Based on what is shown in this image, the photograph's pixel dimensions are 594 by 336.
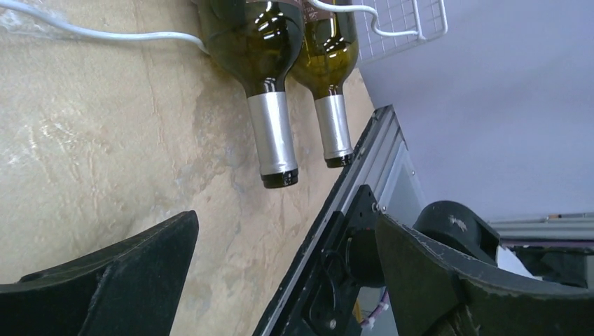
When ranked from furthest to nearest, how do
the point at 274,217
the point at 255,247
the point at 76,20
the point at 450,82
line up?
1. the point at 450,82
2. the point at 274,217
3. the point at 255,247
4. the point at 76,20

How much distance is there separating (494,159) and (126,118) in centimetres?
55.6

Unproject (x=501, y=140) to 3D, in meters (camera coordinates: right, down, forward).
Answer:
(0.332, -0.048, 0.496)

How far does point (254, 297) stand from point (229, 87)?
17.7 centimetres

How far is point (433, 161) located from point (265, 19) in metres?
0.477

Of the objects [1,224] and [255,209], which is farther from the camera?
[255,209]

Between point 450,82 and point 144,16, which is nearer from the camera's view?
point 144,16

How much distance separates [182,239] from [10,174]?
0.092 m

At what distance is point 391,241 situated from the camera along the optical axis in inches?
4.78

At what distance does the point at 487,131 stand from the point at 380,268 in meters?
0.335

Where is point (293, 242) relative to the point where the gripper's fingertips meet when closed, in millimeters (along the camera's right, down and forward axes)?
(0, 47, 149)

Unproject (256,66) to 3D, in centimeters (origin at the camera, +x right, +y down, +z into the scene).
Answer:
(-3.0, -7.0, 20.5)

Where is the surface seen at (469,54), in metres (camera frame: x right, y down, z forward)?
(0.248, -0.168, 0.440)

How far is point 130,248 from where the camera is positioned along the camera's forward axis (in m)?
0.095

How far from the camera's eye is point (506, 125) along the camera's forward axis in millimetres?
477

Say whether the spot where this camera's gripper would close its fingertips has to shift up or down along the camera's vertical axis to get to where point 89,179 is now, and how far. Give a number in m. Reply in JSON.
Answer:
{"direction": "up", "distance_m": 0.019}

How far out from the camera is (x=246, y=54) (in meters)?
0.201

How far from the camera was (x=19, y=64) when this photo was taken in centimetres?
14.9

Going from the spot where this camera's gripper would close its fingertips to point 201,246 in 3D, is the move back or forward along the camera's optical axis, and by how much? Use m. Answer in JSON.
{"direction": "forward", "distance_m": 0.068}

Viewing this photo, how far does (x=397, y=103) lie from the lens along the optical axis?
21.19 inches

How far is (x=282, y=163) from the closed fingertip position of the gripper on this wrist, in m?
0.077

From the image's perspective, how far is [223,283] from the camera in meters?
0.227

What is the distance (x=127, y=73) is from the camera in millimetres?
189

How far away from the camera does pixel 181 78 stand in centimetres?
22.0

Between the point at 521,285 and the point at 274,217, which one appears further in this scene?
the point at 274,217

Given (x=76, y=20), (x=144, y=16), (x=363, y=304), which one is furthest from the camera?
(x=363, y=304)

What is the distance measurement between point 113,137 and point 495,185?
598 millimetres
